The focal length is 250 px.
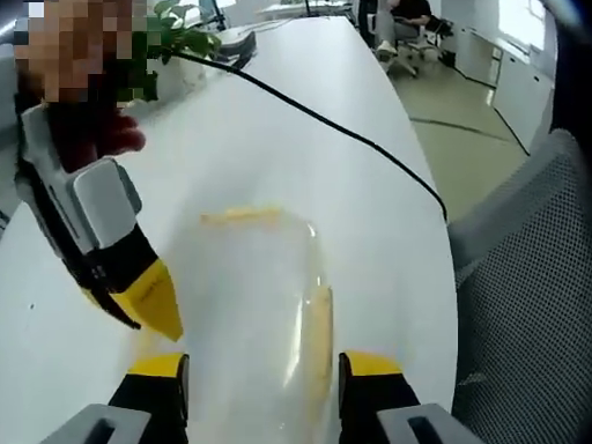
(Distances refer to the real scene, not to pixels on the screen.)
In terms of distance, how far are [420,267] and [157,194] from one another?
0.336 metres

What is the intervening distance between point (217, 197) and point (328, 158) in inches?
5.68

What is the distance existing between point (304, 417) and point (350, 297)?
0.107 meters

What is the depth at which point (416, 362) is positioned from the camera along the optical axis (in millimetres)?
156

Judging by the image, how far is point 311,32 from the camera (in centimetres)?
81.7

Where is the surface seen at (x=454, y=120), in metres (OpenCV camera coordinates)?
(1.428, -0.921, 1.717)

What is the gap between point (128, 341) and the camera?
0.610 feet

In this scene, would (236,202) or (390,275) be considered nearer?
(390,275)

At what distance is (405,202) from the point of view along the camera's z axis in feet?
0.817

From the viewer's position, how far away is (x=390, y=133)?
0.323 m

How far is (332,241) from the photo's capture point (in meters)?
0.231

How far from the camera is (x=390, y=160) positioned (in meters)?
0.290

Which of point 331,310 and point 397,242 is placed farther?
point 397,242

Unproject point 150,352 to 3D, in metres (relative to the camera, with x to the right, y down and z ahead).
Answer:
(-0.137, 0.123, 0.180)

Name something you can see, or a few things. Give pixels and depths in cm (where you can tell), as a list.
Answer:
- clear plastic food container (253, 330)
- white table (259, 145): 33.5 cm

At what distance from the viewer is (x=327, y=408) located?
0.474ft

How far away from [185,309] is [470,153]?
2019mm

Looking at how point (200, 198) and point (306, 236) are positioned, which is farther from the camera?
point (200, 198)
